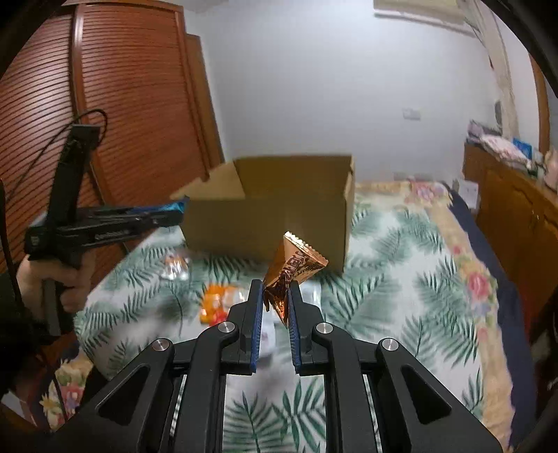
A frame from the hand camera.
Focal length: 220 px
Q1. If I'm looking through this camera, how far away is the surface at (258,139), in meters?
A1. 2.089 m.

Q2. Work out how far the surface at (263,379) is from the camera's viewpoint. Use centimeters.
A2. 19.2 cm.

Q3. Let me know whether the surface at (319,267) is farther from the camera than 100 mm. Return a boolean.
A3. True

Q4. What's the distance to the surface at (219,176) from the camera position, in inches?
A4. 19.2 in.

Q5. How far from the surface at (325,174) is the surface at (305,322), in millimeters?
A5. 431 mm.

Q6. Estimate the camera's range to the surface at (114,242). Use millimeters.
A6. 145 mm.

